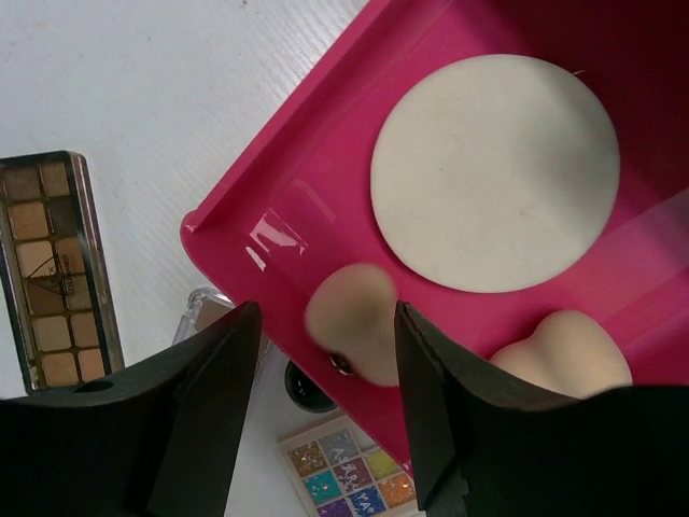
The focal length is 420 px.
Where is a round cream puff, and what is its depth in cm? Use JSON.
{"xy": [495, 173], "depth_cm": 15.1}
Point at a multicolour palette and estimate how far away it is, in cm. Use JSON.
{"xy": [345, 474], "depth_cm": 23.8}
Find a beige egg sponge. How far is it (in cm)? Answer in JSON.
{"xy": [354, 321], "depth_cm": 16.1}
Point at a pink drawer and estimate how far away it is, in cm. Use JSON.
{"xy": [270, 206], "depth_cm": 18.4}
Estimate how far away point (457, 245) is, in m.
0.162
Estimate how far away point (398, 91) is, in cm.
15.8
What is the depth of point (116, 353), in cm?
23.3
